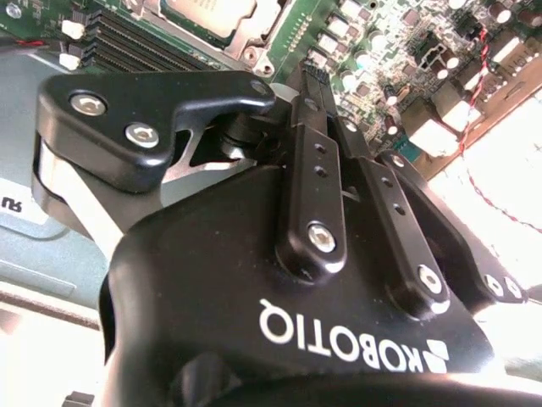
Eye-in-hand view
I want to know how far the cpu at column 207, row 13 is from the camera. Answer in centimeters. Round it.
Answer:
About 18 centimeters.
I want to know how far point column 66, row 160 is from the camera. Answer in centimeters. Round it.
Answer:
About 7 centimeters.
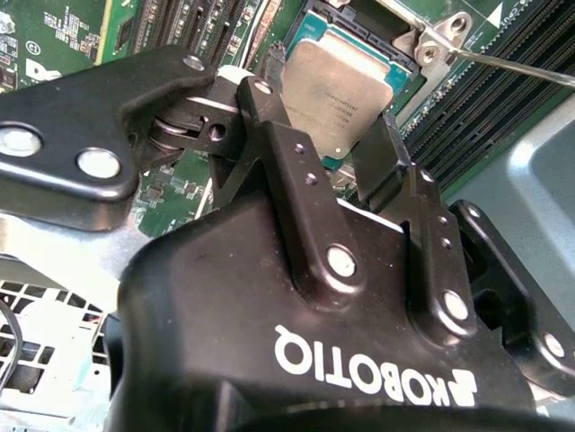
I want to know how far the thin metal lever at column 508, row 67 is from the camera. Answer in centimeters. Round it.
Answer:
About 11 centimeters.
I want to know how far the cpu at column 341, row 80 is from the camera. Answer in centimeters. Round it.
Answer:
About 13 centimeters.
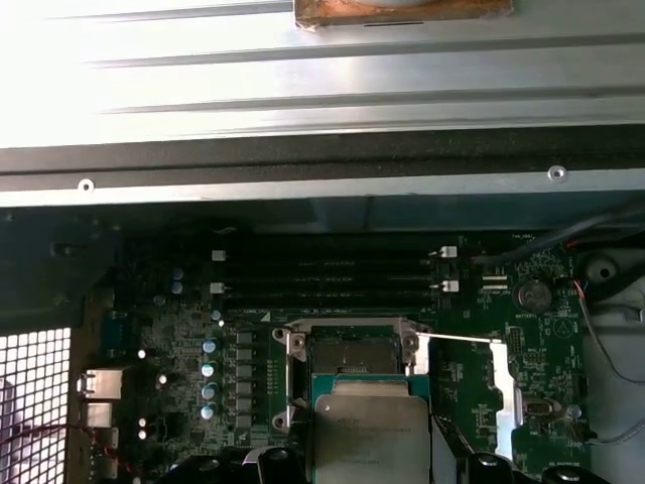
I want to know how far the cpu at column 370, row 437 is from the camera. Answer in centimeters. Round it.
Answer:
About 15 centimeters.
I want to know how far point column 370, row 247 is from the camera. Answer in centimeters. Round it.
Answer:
About 26 centimeters.
